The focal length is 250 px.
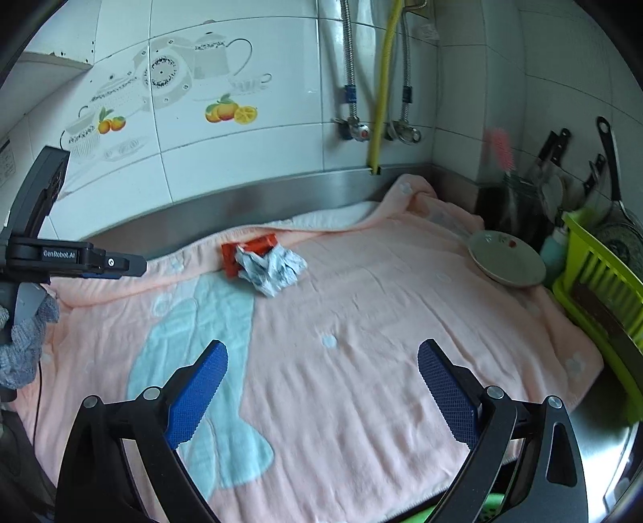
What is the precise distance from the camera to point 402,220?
53.0 centimetres

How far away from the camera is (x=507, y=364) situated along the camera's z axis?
0.24 meters

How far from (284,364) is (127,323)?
287 mm

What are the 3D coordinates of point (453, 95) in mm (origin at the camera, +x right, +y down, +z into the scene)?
(320, -431, 419)

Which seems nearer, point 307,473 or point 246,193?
point 307,473

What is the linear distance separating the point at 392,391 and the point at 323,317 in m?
0.14

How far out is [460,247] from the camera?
44.0cm

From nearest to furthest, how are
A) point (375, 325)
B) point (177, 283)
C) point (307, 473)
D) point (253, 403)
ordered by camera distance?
point (307, 473) → point (253, 403) → point (375, 325) → point (177, 283)

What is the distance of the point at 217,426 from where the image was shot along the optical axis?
8.34 inches

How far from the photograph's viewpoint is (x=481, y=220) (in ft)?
1.53

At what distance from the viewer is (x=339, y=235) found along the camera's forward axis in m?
0.49

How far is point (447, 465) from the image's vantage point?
16.6cm

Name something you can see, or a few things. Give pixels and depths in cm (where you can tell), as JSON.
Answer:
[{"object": "plate", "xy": [506, 264], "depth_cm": 39.4}, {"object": "steel counter", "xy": [595, 447]}]

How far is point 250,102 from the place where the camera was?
365 millimetres

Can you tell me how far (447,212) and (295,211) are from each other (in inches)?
13.76

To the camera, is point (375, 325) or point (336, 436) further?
point (375, 325)

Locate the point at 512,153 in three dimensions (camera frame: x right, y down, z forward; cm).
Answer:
(42.2, -26.7, 37.4)

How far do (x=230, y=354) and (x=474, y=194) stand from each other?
1.898 feet
